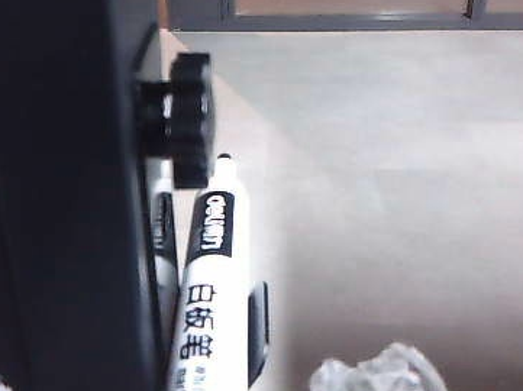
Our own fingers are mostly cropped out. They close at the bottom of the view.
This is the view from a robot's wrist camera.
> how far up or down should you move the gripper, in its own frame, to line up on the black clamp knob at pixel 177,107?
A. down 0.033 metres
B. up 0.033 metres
B
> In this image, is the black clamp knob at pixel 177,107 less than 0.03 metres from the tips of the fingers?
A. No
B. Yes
A
